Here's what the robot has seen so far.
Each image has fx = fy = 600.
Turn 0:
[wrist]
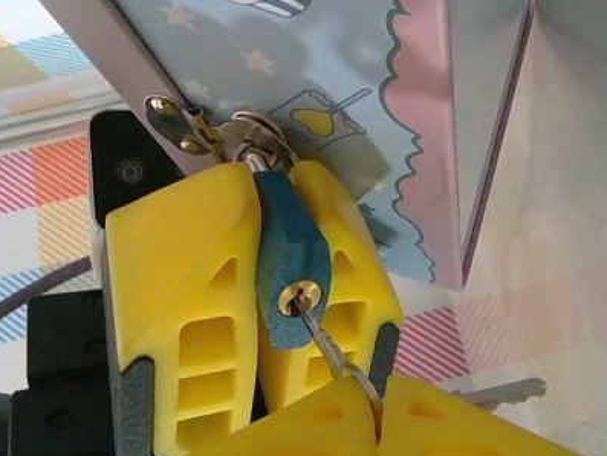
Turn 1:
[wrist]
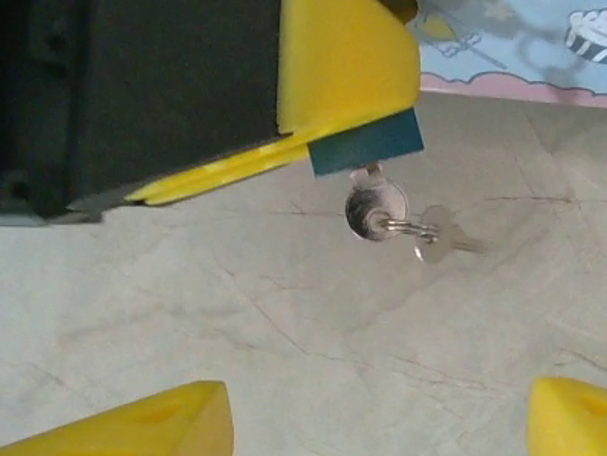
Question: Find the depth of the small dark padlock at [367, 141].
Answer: 0.124 meters.

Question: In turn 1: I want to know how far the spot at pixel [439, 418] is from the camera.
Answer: 0.192 meters.

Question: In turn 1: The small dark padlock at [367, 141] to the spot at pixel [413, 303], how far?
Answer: 0.091 meters.

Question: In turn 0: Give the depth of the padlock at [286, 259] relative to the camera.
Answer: 0.101 meters.

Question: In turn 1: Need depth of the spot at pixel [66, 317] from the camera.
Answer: 0.295 meters.

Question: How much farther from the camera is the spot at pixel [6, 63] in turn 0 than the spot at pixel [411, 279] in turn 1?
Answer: 0.556 meters.

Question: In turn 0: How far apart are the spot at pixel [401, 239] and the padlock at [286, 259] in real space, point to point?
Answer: 0.053 meters.

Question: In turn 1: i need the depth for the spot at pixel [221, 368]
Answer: 0.242 meters.

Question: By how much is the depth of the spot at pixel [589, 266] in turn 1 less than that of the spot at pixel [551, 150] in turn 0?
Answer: 0.080 meters.

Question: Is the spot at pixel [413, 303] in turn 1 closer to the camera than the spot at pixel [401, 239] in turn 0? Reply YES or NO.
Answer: NO.

